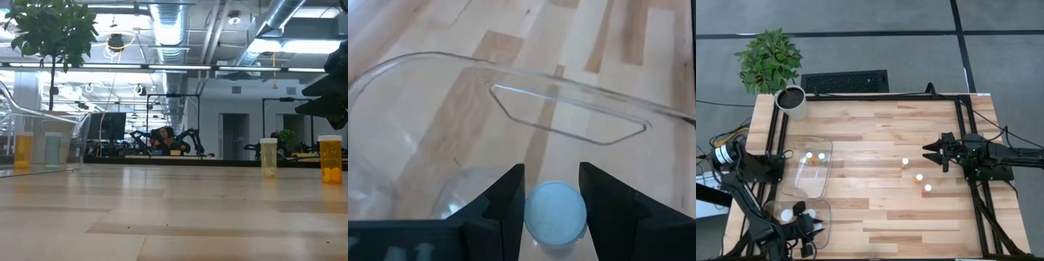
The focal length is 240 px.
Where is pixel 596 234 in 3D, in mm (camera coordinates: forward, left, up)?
(83, -27, -37)

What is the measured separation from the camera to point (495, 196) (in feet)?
0.237

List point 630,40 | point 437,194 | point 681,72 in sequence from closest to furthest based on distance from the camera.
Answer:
point 437,194 → point 681,72 → point 630,40

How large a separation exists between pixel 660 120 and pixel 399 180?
9.17 inches

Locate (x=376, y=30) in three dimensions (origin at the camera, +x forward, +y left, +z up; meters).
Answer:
(0.269, 0.165, 0.112)

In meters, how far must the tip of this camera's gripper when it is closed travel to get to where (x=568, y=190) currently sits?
0.018

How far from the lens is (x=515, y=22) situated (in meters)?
0.281

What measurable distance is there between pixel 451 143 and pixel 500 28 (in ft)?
0.505

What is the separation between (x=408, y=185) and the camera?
183 millimetres

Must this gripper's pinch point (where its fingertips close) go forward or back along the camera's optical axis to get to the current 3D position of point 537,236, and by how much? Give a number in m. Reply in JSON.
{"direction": "back", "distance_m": 0.026}

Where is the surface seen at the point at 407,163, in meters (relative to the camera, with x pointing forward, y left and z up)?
(0.192, 0.092, -0.027)

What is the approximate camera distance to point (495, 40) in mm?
265

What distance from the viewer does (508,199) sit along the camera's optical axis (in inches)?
2.77

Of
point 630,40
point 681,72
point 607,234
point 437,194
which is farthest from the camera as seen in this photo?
point 630,40

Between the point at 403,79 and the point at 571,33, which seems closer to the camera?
the point at 403,79

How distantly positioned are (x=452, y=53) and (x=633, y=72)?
0.193 meters

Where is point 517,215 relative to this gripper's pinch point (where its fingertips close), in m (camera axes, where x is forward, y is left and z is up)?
(-0.030, 0.015, -0.008)

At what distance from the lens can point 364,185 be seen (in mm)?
183

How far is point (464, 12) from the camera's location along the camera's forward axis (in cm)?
28.9

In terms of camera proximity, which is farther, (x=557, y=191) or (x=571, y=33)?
(x=571, y=33)

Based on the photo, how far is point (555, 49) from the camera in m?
0.258

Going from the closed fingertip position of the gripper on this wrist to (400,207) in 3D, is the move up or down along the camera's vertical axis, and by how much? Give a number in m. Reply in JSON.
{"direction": "down", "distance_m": 0.037}

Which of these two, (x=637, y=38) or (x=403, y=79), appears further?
(x=637, y=38)

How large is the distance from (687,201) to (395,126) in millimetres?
250

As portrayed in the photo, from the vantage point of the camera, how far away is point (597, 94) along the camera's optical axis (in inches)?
9.03

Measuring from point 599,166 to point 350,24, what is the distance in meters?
0.313

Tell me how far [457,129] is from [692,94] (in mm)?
235
